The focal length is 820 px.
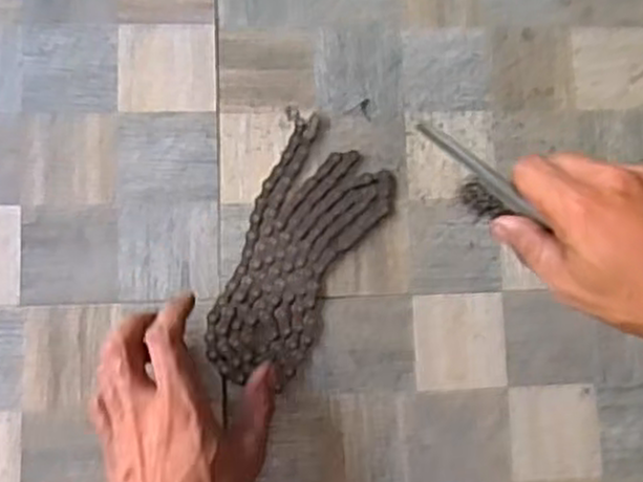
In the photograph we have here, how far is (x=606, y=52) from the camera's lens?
0.612 metres

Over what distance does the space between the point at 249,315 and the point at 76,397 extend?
5.03 inches

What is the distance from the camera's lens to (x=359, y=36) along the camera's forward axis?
60.3 cm

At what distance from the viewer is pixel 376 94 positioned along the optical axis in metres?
0.597

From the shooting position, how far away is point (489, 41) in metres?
0.608

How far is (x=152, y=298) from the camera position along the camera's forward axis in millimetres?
567

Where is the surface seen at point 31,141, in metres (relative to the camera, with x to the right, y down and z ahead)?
(-0.200, -0.069, 0.575)

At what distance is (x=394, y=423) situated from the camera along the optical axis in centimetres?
56.7

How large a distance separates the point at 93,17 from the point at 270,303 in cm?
23.9

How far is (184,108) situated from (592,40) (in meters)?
0.310

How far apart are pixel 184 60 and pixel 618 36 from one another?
12.85 inches

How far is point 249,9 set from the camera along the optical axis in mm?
597

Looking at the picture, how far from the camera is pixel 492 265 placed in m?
0.587

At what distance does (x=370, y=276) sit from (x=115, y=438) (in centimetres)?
20.2

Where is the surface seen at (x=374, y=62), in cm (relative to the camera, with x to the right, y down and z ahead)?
(3.9, -13.2, 60.1)

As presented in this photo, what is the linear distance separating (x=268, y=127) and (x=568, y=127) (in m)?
0.223

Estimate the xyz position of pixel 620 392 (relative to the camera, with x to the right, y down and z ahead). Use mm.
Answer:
(215, 109, 581)

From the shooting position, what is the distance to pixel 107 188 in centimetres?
57.5
